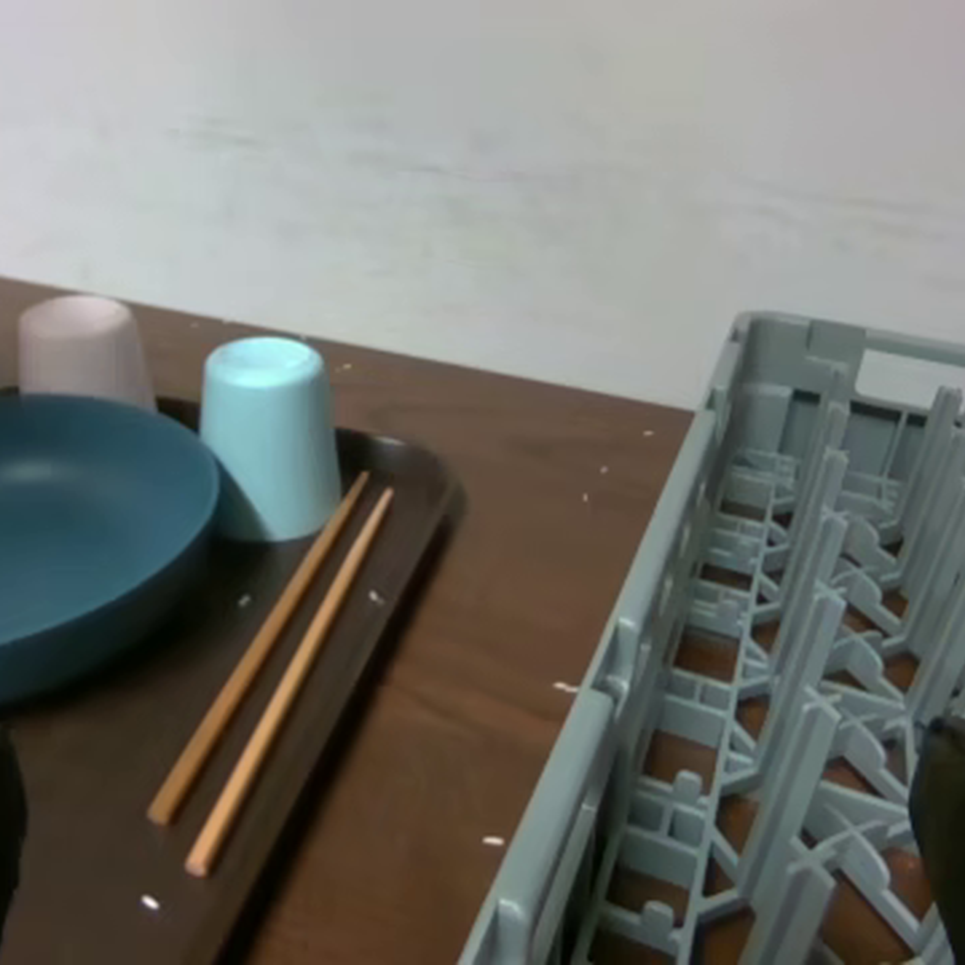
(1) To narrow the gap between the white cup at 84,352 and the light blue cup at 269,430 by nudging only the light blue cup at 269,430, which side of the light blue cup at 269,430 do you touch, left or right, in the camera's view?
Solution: right
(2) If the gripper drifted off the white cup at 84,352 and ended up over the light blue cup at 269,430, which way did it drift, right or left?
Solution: right
